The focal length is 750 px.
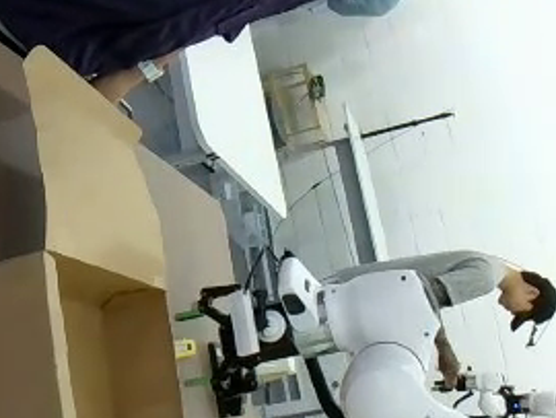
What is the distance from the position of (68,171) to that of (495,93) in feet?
13.75

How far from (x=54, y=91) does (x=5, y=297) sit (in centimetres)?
20.2

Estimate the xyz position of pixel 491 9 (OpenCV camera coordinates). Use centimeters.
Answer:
(138.1, -130.1, 458.8)

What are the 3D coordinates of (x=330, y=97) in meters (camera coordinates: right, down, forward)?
(0.349, -0.727, 4.839)

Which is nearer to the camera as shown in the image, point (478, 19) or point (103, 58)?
point (103, 58)

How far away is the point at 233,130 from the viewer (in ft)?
5.02

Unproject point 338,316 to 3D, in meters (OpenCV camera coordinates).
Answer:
(0.075, 0.128, 0.899)

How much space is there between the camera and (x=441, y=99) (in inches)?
180.82

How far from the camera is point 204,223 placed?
1.22 meters

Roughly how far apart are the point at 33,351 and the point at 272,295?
0.39 m

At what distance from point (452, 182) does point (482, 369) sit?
3.703 feet

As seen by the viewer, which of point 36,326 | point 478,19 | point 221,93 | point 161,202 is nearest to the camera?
point 36,326

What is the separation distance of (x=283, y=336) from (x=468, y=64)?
157.53 inches

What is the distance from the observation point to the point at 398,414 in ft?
2.80

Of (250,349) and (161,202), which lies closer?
(250,349)

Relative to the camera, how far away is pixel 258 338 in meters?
0.90

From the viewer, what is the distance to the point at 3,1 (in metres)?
0.79

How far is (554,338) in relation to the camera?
4091 mm

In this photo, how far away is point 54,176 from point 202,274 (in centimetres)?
54.9

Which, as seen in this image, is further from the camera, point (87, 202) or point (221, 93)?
point (221, 93)

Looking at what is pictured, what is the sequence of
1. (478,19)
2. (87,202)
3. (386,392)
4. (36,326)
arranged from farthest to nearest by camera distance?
(478,19) > (386,392) > (87,202) > (36,326)

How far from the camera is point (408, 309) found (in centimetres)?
88.7

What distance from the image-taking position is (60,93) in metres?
0.68
